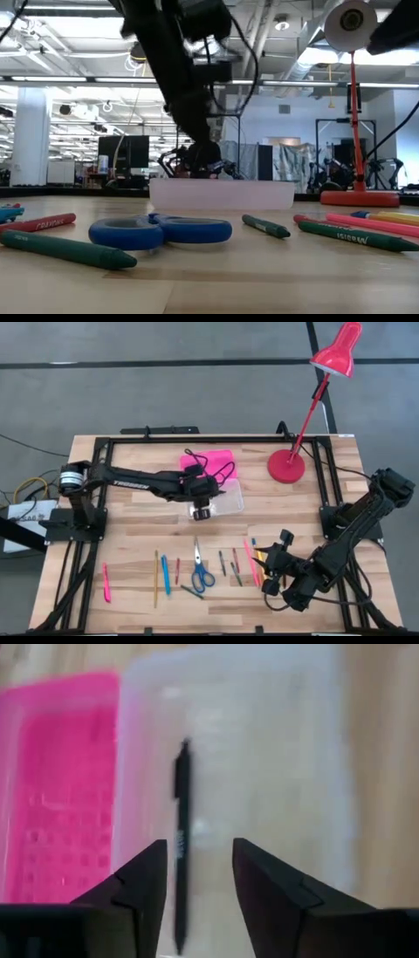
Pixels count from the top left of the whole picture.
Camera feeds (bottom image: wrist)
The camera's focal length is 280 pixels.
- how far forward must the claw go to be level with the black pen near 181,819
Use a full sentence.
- The approach depth from the fingertips to the black pen near 181,819 is about 9 cm.
